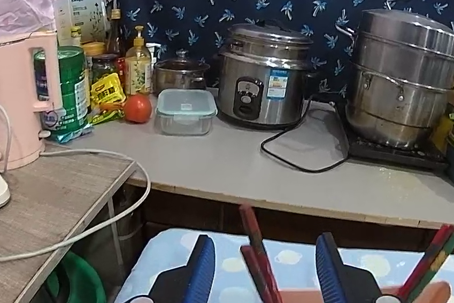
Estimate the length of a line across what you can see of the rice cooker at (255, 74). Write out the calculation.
Real size ≈ 23.2 cm
Opposite edges: (220, 72), (308, 78)
Size in the image = √((308 - 220)² + (78 - 72)²) = 88 px
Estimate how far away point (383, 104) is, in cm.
72.7
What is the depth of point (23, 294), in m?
0.280
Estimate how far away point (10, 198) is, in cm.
42.0
